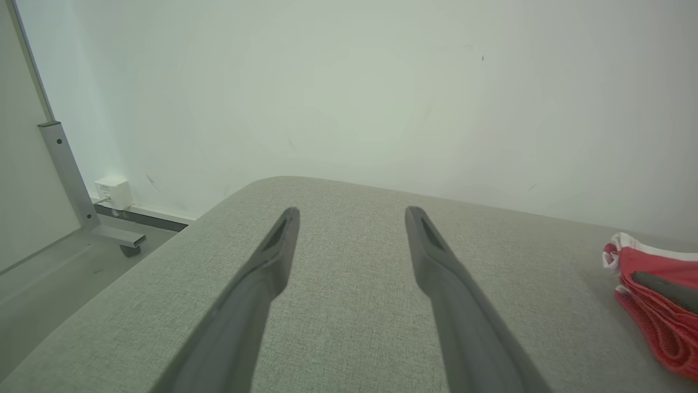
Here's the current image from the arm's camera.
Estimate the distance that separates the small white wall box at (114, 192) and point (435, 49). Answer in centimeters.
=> approximately 101.6 cm
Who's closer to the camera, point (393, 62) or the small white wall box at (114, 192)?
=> point (393, 62)
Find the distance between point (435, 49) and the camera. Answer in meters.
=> approximately 0.519 m
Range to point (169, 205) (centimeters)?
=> approximately 84.8 cm
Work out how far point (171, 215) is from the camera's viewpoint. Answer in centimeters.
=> approximately 86.5 cm
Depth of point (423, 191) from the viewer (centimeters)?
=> approximately 65.2 cm
